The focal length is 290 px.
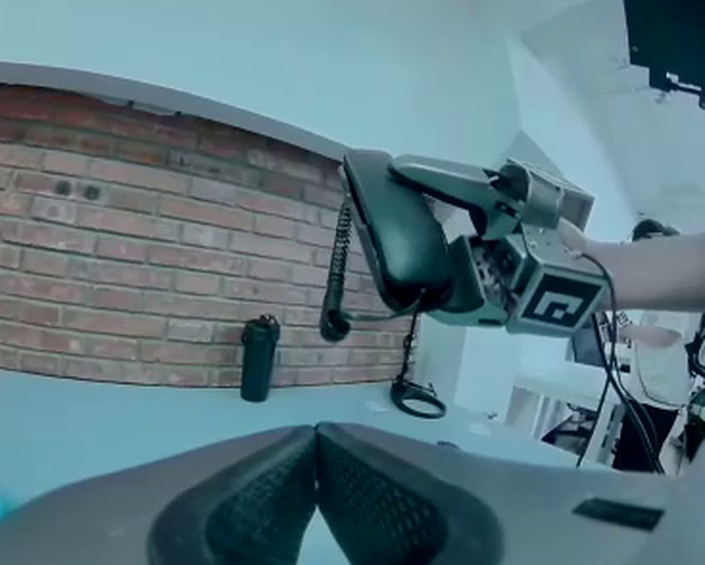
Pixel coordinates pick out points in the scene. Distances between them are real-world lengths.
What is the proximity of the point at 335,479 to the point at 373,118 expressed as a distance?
32.72 inches

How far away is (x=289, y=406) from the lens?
0.662 meters

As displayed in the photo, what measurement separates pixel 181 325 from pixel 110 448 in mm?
333

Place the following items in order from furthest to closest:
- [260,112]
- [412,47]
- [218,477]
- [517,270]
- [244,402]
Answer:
[412,47] > [244,402] > [260,112] > [517,270] > [218,477]

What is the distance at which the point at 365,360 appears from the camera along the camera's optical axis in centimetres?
93.8

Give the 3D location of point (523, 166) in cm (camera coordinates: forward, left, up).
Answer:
(21.0, -13.9, 9.1)

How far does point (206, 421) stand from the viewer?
500 mm

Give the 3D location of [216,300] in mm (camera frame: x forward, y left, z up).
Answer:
(659, 333, -46)

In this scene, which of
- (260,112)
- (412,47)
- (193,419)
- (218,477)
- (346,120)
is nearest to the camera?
(218,477)

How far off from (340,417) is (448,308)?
0.536 metres

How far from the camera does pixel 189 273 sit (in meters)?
0.619

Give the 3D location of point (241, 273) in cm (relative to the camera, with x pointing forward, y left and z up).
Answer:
(69.3, 28.0, 2.2)

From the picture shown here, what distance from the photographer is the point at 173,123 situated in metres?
0.568

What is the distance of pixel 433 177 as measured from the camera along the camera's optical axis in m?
0.207

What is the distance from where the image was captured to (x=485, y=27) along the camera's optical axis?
0.864 meters

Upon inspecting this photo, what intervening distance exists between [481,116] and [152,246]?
110.1cm

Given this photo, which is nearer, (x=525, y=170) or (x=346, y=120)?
(x=525, y=170)

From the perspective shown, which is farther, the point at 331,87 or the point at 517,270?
the point at 331,87

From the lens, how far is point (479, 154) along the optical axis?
36.30 inches

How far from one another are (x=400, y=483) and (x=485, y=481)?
2.3 centimetres

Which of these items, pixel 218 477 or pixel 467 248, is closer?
pixel 218 477

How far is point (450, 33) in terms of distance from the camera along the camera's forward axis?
0.932 meters

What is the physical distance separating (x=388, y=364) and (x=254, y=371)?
51.3cm
